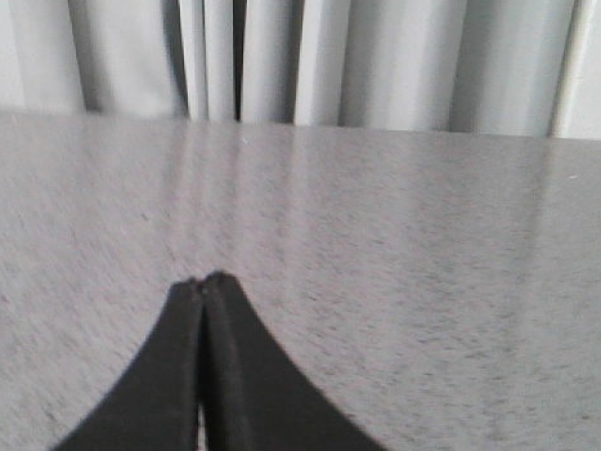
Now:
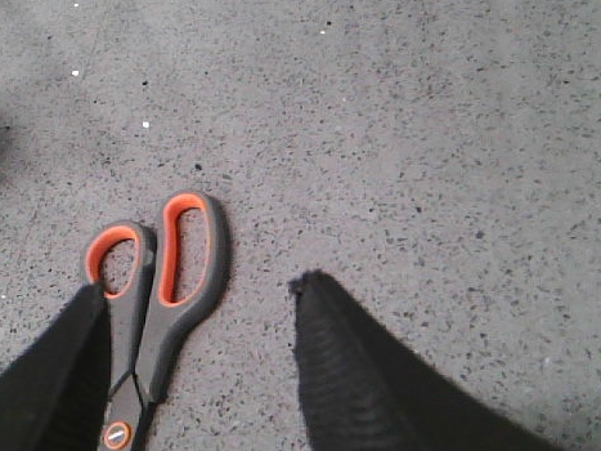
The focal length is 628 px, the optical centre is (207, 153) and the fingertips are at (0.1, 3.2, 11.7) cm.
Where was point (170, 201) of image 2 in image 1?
out of view
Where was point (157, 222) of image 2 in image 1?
out of view
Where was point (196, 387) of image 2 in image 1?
out of view
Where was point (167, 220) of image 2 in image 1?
out of view
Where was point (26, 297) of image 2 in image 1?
out of view
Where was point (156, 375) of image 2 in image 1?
out of view
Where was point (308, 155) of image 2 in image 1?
[90, 300]
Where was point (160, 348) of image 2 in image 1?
out of view
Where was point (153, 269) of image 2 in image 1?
out of view
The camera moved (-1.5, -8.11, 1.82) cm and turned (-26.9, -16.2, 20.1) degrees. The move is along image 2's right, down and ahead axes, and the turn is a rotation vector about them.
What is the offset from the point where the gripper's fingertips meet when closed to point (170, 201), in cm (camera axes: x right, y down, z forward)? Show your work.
In image 1: out of view, so can't triangulate
Depth by eye: about 31.8 cm
Right of the camera = (x - centre x) * depth / focal length = (170 - 207) * 31.8 / 628 = -1.9 cm
Down from the camera = (y - centre y) * depth / focal length = (201 - 153) * 31.8 / 628 = 2.4 cm
Offset = (right, down, depth) - fingertips = (-1.9, 2.4, 31.8) - (0.1, 3.2, 11.7) = (-2.0, -0.8, 20.1) cm
Between the fingers? no
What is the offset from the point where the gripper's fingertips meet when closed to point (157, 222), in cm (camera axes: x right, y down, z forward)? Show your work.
In image 1: out of view, so can't triangulate
Depth by eye: about 31.4 cm
Right of the camera = (x - centre x) * depth / focal length = (157 - 207) * 31.4 / 628 = -2.5 cm
Down from the camera = (y - centre y) * depth / focal length = (222 - 153) * 31.4 / 628 = 3.4 cm
Offset = (right, down, depth) - fingertips = (-2.5, 3.4, 31.4) - (0.1, 3.2, 11.7) = (-2.6, 0.2, 19.7) cm
Between the fingers? no
